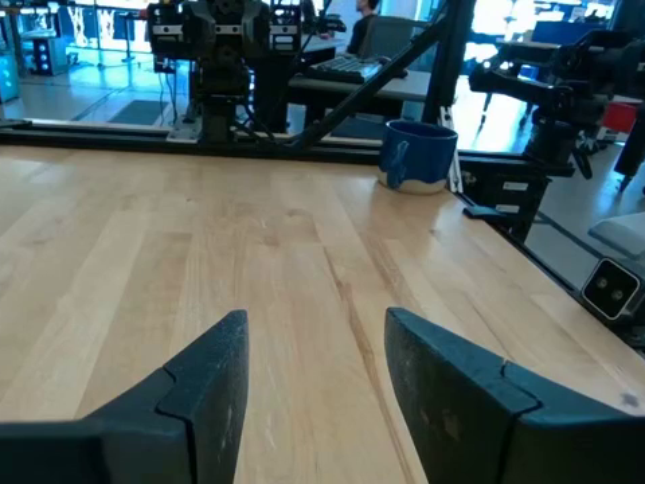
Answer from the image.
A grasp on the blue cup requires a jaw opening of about 0.099m.
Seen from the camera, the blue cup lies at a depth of 0.598m.
